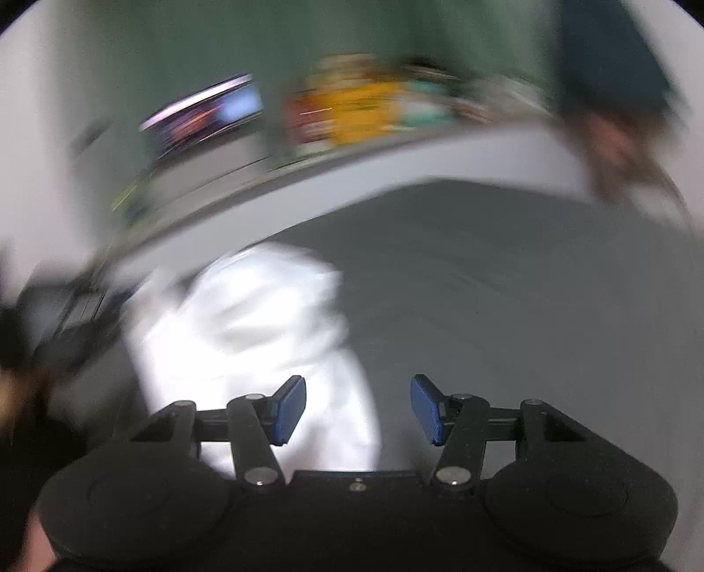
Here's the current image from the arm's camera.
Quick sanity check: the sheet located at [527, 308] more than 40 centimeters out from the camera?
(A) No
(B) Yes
A
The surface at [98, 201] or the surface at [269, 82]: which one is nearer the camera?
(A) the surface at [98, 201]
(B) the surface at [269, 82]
A
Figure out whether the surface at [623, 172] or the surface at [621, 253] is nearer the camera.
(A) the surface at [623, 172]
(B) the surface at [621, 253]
B
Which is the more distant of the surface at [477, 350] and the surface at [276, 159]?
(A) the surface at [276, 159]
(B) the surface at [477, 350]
A
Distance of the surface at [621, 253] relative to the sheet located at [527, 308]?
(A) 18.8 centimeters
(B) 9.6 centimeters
A
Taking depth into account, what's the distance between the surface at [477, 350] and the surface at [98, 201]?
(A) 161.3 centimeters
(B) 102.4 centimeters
B
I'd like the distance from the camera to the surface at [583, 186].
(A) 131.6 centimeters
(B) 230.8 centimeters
A
